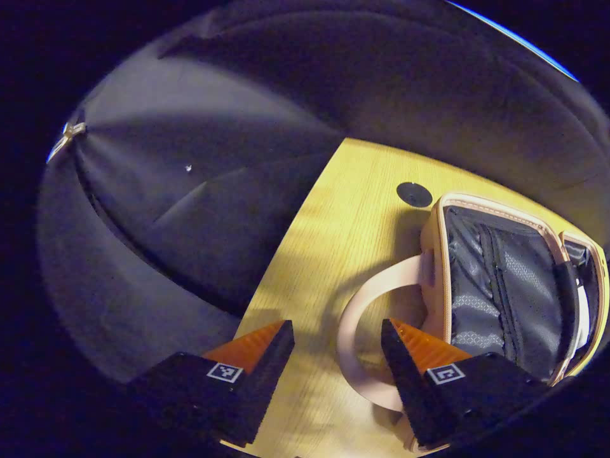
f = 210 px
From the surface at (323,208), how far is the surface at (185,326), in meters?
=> 0.364 m
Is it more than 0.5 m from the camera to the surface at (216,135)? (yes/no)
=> No
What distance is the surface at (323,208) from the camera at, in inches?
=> 10.3 in
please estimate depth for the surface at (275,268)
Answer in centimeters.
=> 22.3 cm
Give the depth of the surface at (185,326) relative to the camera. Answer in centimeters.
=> 30.9 cm
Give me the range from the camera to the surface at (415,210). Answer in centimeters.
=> 25.1 cm
